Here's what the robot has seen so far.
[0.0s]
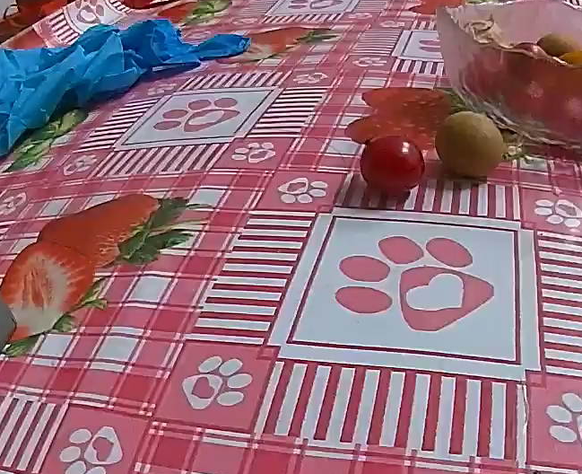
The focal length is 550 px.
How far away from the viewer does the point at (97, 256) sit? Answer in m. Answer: 0.208 meters
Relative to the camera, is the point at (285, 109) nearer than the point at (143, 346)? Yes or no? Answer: no
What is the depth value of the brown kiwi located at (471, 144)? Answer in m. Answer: 0.202 meters
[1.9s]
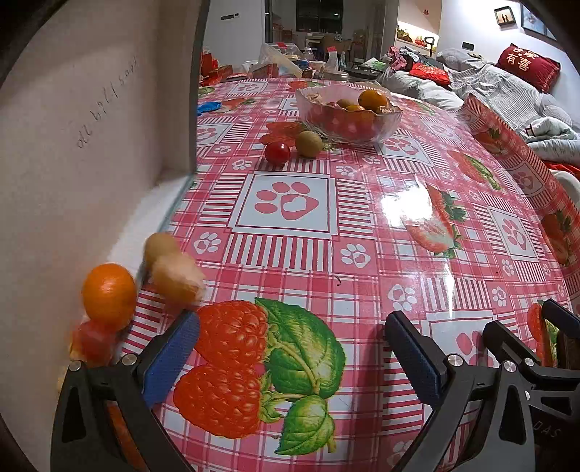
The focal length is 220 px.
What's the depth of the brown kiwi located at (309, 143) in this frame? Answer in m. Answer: 0.192 meters
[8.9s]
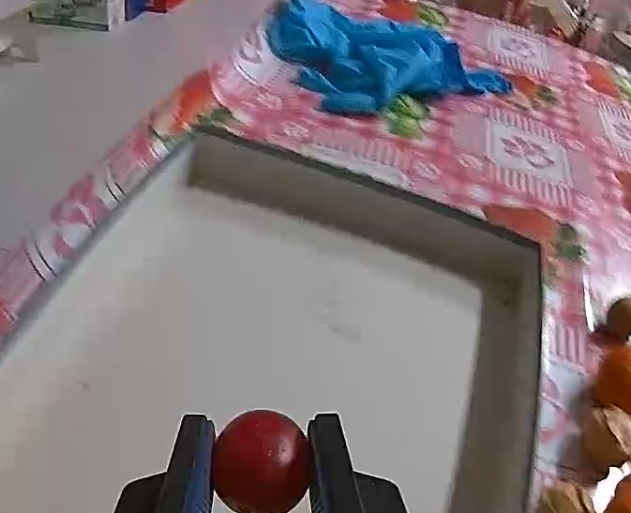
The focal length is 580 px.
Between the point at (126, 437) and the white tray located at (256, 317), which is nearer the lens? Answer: the point at (126, 437)
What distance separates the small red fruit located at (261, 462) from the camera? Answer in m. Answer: 0.106 meters
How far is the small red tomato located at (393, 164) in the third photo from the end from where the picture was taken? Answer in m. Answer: 0.199 meters
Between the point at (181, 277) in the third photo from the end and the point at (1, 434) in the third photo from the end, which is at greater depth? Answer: the point at (181, 277) in the third photo from the end
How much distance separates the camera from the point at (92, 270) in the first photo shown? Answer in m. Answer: 0.201 meters
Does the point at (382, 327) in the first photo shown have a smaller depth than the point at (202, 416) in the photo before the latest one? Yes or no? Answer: no
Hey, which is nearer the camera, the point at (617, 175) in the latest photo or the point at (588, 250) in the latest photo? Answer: the point at (588, 250) in the latest photo
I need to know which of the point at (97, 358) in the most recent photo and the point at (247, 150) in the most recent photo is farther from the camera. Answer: the point at (247, 150) in the most recent photo
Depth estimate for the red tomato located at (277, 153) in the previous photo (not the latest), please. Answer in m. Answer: 0.185 meters
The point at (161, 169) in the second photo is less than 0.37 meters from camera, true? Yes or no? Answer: yes
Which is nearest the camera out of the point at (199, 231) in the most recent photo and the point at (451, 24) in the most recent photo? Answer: the point at (199, 231) in the most recent photo
